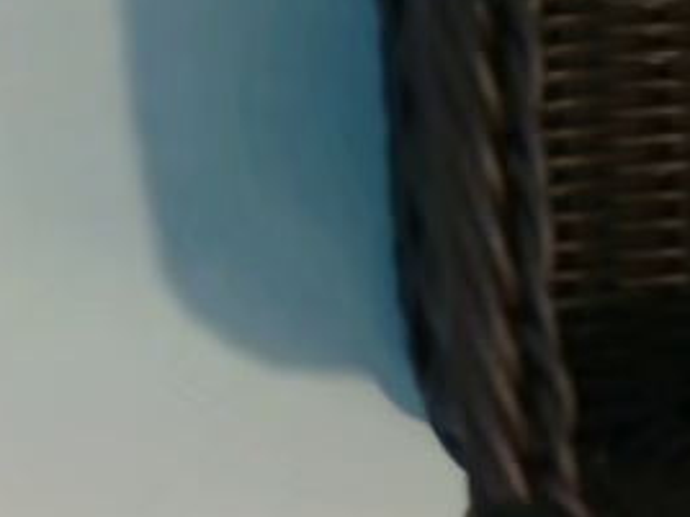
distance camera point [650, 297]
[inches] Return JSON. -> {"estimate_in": 8.6}
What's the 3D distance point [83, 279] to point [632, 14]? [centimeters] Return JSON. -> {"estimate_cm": 9.5}
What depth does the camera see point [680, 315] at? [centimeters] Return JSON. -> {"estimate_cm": 22.0}
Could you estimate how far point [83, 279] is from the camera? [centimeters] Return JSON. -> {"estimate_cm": 19.9}
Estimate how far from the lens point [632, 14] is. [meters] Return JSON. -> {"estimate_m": 0.211}
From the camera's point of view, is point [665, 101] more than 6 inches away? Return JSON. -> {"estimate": true}
